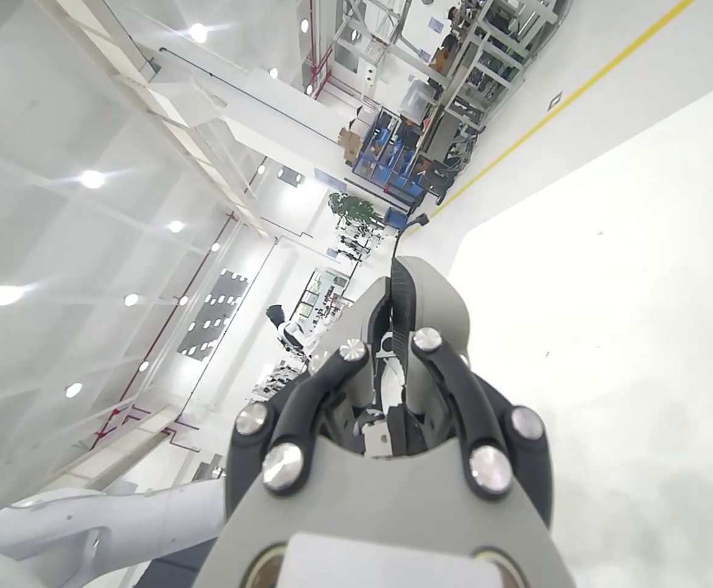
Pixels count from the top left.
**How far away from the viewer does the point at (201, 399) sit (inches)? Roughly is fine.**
286 in.

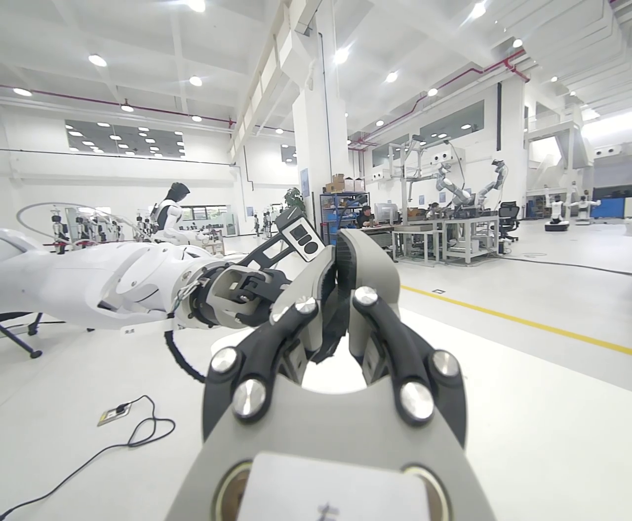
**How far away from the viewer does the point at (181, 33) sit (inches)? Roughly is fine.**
185 in.

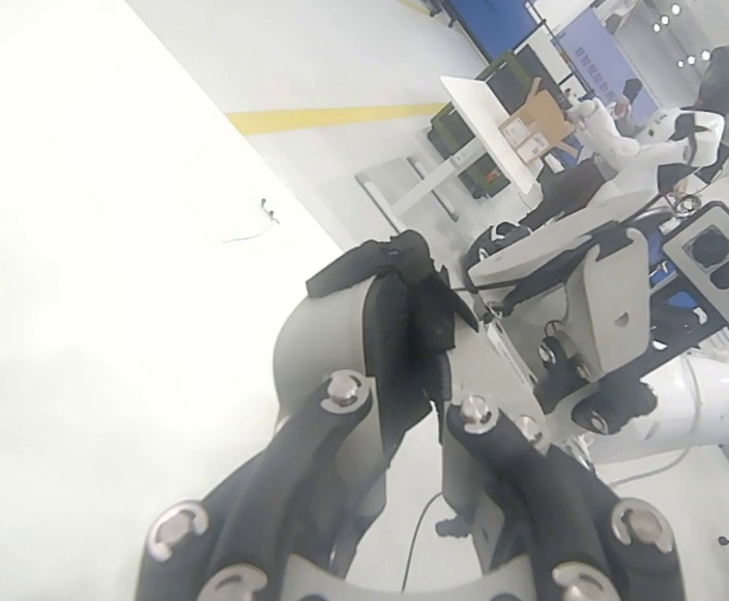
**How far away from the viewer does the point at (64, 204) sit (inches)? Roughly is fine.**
15 in.

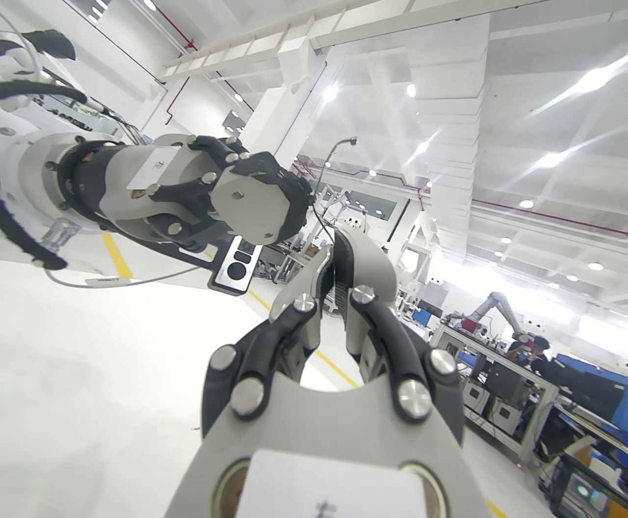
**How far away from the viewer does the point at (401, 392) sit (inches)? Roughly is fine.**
2 in.

